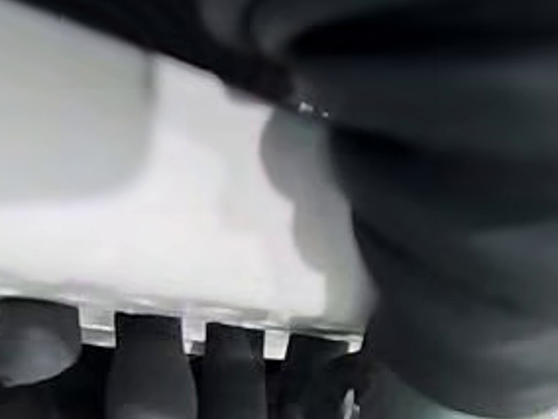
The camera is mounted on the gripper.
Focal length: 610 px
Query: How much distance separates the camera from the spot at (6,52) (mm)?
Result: 55mm or so.
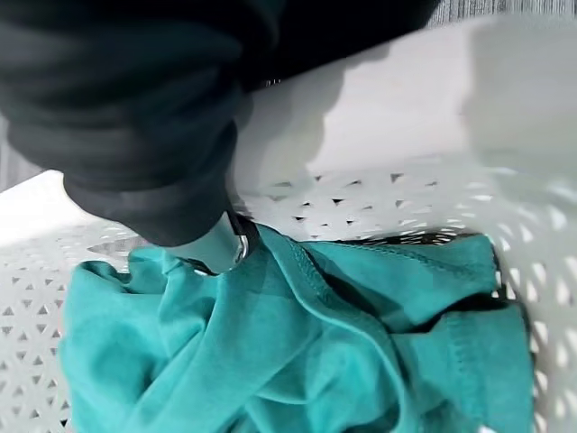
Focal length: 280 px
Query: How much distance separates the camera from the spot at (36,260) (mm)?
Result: 180mm or so.
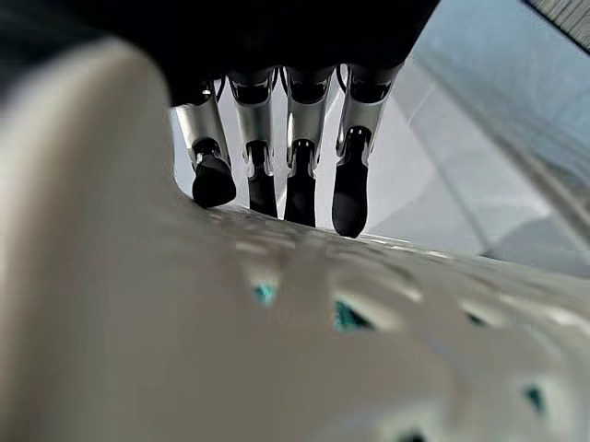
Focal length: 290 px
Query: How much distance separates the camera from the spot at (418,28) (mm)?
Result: 69mm or so.
